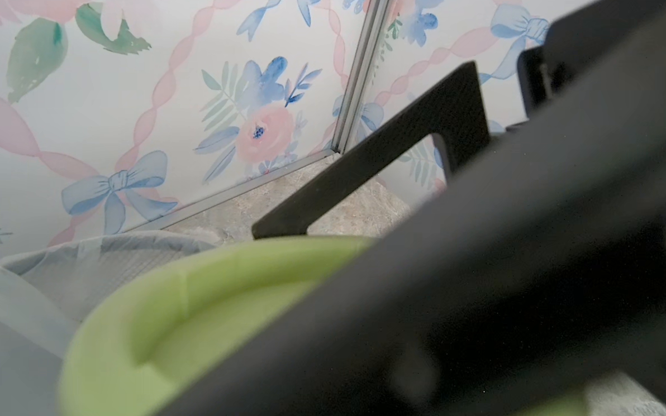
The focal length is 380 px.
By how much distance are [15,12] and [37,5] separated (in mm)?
19

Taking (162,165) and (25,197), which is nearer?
(25,197)

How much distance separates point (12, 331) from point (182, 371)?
167 millimetres

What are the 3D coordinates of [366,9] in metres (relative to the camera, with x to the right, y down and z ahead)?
(0.066, -0.370, 0.711)

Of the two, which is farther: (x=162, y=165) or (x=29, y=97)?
(x=162, y=165)

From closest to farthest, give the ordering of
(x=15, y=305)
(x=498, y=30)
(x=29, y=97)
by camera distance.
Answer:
(x=15, y=305), (x=29, y=97), (x=498, y=30)

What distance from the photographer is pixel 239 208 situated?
2.141 ft

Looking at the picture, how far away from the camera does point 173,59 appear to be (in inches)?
18.74

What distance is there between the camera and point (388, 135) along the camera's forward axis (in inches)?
4.03

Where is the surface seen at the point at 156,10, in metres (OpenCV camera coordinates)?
(-0.213, -0.222, 0.424)

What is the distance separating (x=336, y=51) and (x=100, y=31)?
0.429 meters

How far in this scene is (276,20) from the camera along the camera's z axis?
56.7 cm

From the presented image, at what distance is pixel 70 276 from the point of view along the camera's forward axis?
0.197m

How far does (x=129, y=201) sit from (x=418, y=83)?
55.5 cm

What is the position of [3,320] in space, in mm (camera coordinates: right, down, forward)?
(-151, 48, 175)

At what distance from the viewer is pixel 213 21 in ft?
1.598

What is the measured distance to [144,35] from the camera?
0.432 metres

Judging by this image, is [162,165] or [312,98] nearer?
[162,165]

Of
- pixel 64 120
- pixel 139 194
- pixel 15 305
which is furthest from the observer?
pixel 139 194

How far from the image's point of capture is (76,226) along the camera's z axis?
0.508 meters

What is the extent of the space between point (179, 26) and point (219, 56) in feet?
0.253

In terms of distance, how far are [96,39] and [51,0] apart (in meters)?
0.055

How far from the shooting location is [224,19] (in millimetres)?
498
